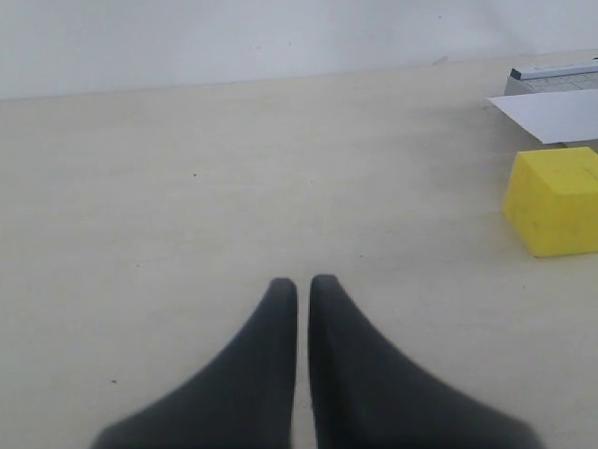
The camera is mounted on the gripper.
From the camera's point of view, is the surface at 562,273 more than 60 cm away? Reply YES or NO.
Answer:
NO
